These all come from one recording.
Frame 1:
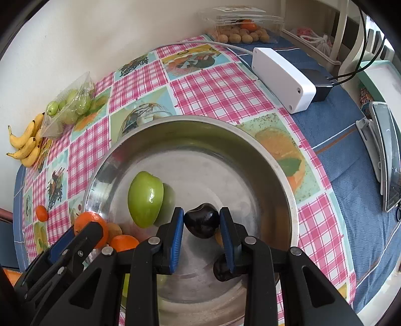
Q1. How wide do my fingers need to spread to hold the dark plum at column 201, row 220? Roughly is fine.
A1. 28 mm

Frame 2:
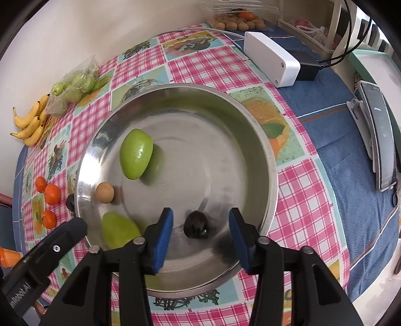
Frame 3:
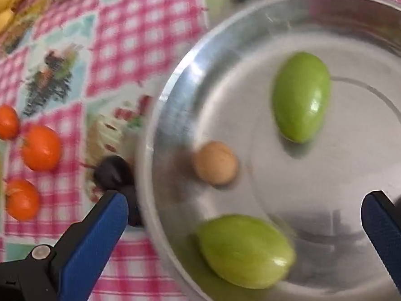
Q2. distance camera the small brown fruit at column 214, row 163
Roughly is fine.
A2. 162 mm

